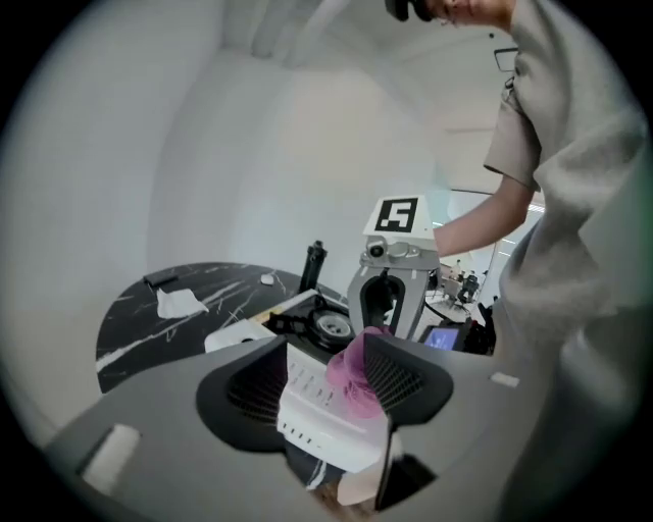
Question: Is the cloth at pixel [351, 375] further back in the scene than the dark bottle at pixel [311, 267]?
Answer: Nope.

Question: What's the range from the camera to the spot at [254, 275] (inches)?
Answer: Approximately 24.7 inches.

Question: Could you estimate how far the spot at [207, 240] is from the camera (inches)?
Answer: Approximately 31.0 inches.

Question: Need depth of the spot at [289, 211] from the camera. Report lengths in inches.
Answer: Approximately 38.8 inches.

Question: how far away is the spot at [190, 293] from the camera in this shot
Report lengths in inches.
Answer: Approximately 13.4 inches.

